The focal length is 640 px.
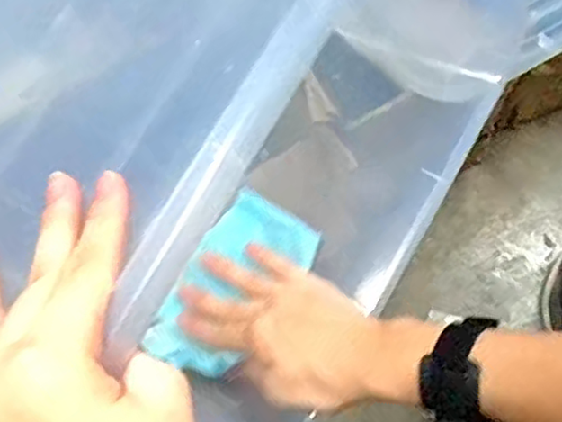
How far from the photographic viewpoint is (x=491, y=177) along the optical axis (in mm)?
813

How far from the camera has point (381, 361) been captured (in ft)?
1.275

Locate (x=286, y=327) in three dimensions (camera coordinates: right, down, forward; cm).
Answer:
(0.4, 7.7, 42.1)

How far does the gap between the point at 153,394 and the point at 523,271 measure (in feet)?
2.141

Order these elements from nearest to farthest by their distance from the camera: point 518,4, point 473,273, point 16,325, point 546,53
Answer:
point 16,325, point 518,4, point 546,53, point 473,273

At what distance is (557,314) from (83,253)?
2.104 feet

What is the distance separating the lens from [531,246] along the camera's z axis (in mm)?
786

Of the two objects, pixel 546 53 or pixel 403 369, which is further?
pixel 546 53

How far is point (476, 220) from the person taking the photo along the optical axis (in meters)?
0.801

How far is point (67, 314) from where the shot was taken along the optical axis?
0.657 ft

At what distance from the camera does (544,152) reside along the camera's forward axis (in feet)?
2.697

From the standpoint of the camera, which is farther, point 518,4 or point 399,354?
point 518,4

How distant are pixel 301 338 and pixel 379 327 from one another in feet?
0.167

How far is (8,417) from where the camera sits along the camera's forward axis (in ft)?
0.602

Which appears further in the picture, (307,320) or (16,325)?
(307,320)

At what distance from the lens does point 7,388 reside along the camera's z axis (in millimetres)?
185

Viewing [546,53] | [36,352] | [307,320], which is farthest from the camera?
[546,53]

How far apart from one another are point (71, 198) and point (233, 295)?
23.6cm

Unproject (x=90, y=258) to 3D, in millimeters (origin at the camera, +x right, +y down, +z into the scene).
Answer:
(-66, 17, 224)

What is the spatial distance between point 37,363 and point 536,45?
1.752ft

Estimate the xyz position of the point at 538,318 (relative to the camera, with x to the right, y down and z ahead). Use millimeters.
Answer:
(304, 127, 747)

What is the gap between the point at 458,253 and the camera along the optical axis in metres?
0.785
